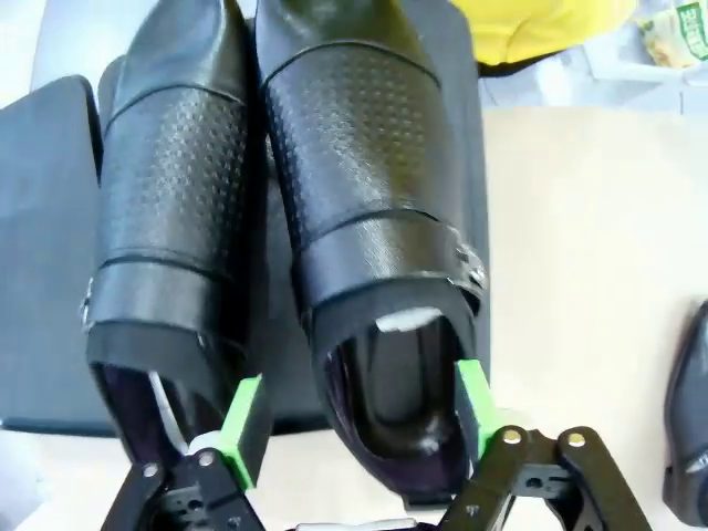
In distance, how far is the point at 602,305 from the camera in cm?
31.6

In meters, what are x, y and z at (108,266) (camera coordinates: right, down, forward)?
(-0.096, -0.002, 0.135)

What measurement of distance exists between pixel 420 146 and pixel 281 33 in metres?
0.081

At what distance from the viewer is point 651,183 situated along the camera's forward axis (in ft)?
1.013

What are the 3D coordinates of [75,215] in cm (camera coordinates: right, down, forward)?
(-17.3, -3.5, 20.2)

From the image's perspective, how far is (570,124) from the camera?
0.304 m

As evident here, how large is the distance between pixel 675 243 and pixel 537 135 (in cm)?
18.9

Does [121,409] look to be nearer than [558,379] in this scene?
Yes

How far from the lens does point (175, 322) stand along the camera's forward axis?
131mm

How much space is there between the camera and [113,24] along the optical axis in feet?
3.675

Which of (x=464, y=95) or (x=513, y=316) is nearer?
(x=464, y=95)

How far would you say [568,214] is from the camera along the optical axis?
31.0 centimetres

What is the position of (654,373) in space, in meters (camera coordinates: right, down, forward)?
(0.304, 0.103, 0.322)

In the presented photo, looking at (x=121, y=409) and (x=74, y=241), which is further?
(x=74, y=241)

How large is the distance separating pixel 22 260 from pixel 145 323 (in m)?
0.179

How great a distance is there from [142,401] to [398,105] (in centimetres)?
19.7

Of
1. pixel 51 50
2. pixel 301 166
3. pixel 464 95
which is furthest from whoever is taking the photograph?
pixel 51 50

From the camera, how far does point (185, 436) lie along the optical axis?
21.0 centimetres

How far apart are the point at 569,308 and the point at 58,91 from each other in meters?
0.414

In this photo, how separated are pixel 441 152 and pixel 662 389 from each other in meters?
0.377

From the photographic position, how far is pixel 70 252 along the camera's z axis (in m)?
0.210

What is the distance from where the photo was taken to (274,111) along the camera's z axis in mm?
155

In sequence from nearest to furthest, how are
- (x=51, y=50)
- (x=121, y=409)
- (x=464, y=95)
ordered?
(x=121, y=409) < (x=464, y=95) < (x=51, y=50)
